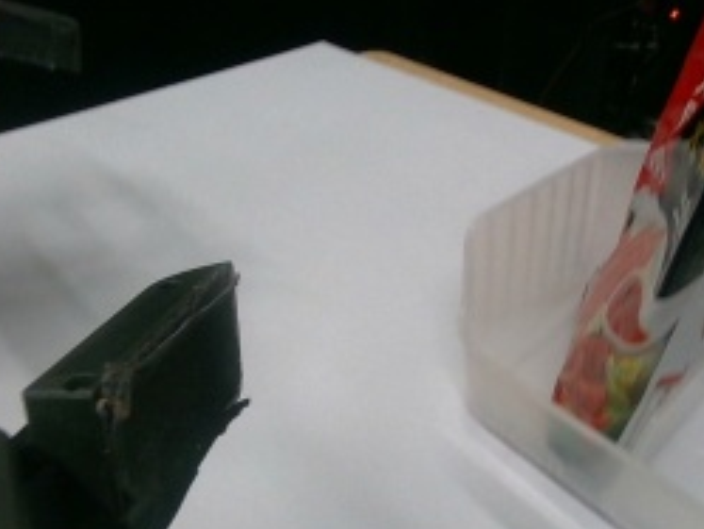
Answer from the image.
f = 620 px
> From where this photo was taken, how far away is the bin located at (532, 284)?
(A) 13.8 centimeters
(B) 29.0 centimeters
B
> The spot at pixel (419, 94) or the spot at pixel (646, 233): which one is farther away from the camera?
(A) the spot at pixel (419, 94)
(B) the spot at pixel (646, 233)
A
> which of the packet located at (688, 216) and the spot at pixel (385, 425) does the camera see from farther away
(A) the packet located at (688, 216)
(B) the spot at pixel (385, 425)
B
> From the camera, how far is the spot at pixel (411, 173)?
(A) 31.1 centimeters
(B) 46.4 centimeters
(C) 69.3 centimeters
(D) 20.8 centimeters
B
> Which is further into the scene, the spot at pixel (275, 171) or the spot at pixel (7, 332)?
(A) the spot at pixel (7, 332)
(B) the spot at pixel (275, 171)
B
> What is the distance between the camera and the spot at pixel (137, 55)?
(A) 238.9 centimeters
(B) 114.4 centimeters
B
